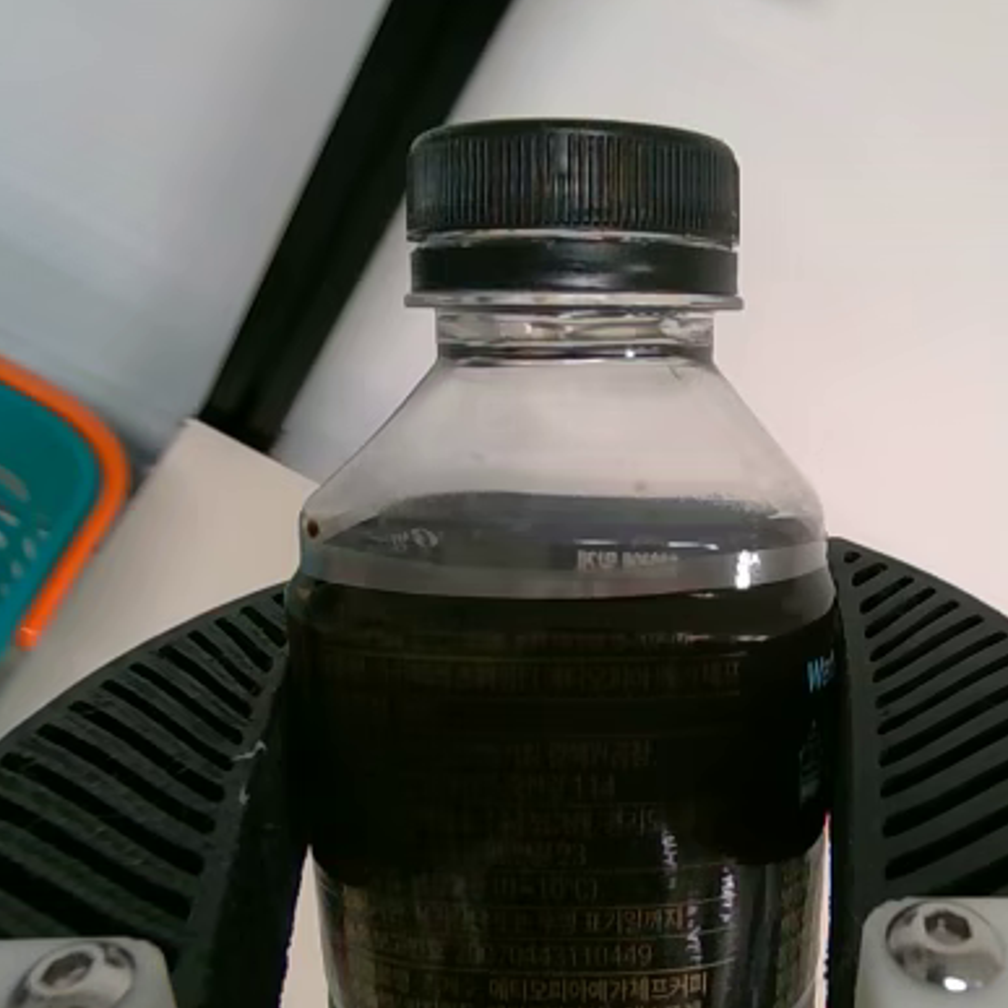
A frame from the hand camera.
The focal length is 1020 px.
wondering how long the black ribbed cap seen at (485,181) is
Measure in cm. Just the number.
3.5
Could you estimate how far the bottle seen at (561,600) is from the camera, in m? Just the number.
0.093
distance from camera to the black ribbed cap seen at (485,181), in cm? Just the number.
10.0
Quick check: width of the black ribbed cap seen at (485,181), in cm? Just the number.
1.6
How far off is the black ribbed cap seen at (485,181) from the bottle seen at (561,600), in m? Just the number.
0.042
